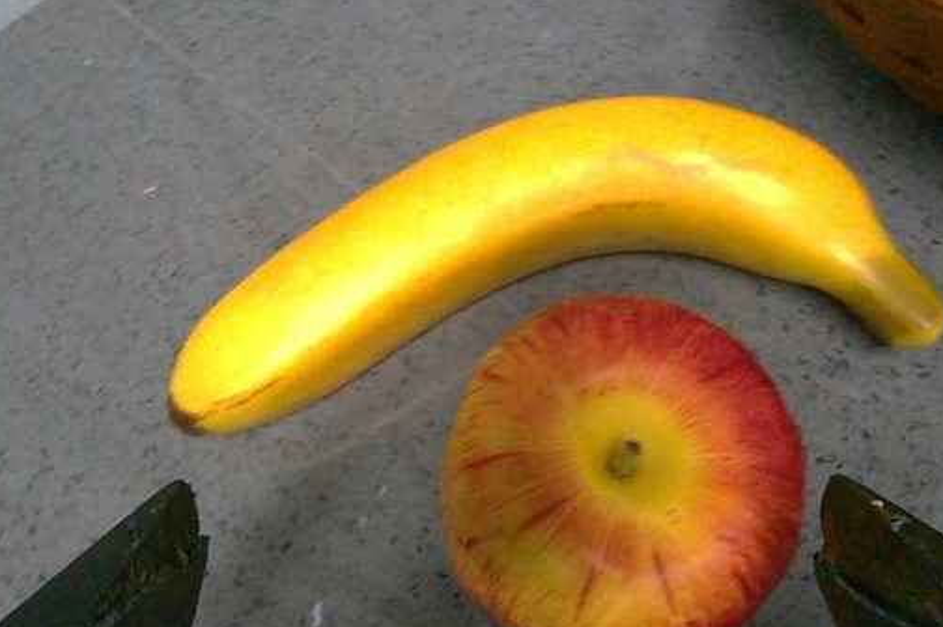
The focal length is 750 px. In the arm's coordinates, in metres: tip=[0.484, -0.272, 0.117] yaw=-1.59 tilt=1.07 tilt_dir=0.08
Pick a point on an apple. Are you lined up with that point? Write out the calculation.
Apple: pixel (622, 480)
Where the gripper would land if lowered straight down: (502, 538)
Offset right in the image ≈ 0.020 m
Offset up in the image ≈ 0.009 m
Image right, in the arm's axes = (cos(yaw), sin(yaw)) = (cos(-1.59), sin(-1.59)) = (-0.019, -1.000)
Image up, in the arm's axes = (-sin(yaw), cos(yaw)) = (1.000, -0.019)
Move = offset right × image right + offset up × image up = 0.020 × (-0.019, -1.000) + 0.009 × (1.000, -0.019) = (0.009, -0.020) m
Target = tip + move = (0.484, -0.272) + (0.009, -0.020) = (0.493, -0.292) m
Length of the move = √(0.009² + (-0.020)²) = 0.022 m
Lined up (within 0.02 m)? 0.022 ≥ 0.02, so no
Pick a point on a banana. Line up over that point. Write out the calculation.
Banana: pixel (540, 237)
Where the gripper would land if lowered straight down: (502, 538)
Offset right in the image ≈ 0.010 m
Offset up in the image ≈ 0.085 m
Image right, in the arm's axes = (cos(yaw), sin(yaw)) = (cos(-1.59), sin(-1.59)) = (-0.019, -1.000)
Image up, in the arm's axes = (-sin(yaw), cos(yaw)) = (1.000, -0.019)
Move = offset right × image right + offset up × image up = 0.010 × (-0.019, -1.000) + 0.085 × (1.000, -0.019) = (0.085, -0.012) m
Target = tip + move = (0.484, -0.272) + (0.085, -0.012) = (0.569, -0.284) m
Length of the move = √(0.085² + (-0.012)²) = 0.086 m
Already lined up (within 0.02 m)? 0.086 ≥ 0.02, so no
